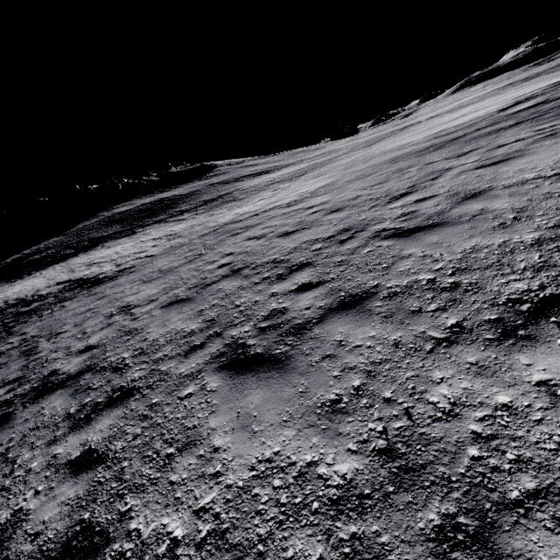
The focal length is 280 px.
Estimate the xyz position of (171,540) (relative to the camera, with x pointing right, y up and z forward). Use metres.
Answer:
(-0.91, -2.20, 2.37)

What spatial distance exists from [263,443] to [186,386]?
176cm

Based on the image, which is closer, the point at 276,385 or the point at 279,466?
the point at 279,466

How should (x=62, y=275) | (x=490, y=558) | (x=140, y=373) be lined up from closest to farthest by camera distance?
(x=490, y=558) < (x=140, y=373) < (x=62, y=275)

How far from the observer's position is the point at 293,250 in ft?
24.2

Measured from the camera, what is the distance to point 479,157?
8586 mm

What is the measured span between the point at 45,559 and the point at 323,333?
12.0ft

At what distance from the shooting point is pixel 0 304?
736 inches

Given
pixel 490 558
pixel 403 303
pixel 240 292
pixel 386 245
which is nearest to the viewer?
pixel 490 558

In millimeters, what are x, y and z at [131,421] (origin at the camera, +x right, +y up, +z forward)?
(-2077, -1979, 3922)

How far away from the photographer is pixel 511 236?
419cm

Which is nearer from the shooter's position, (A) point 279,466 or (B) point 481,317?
(A) point 279,466

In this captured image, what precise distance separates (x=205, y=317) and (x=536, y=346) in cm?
514

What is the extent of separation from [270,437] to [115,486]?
1878 mm

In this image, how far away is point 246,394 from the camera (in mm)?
3484

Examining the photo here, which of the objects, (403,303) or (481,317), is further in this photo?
(403,303)

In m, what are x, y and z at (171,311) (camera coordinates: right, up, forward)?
(-2.69, -0.79, 6.92)

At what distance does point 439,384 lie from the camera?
8.57 ft

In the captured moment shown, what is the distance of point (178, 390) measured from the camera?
407 centimetres

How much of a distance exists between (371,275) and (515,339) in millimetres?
2289

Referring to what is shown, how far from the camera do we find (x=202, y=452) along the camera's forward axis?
118 inches

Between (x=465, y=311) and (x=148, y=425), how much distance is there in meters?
4.23

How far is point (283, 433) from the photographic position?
2.81m
